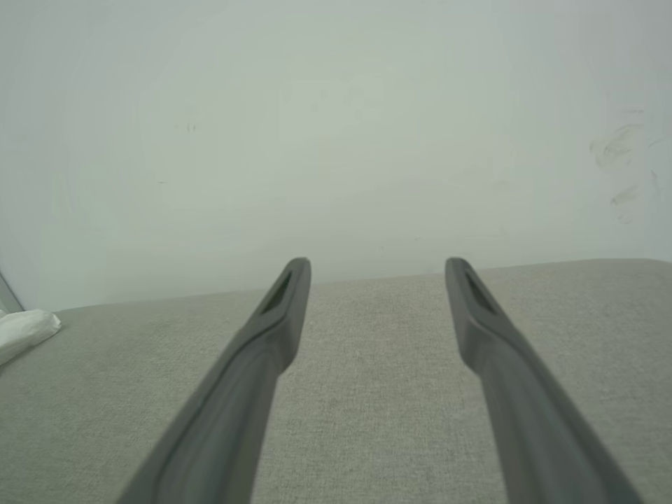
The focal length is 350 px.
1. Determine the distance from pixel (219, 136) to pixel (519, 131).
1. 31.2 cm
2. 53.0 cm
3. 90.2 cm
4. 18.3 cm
2
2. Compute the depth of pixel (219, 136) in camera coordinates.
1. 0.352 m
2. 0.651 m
2
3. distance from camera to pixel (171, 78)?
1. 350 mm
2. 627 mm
2
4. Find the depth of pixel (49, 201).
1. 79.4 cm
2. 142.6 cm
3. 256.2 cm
1
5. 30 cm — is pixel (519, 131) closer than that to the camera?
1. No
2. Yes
1
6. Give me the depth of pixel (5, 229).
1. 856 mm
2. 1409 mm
1
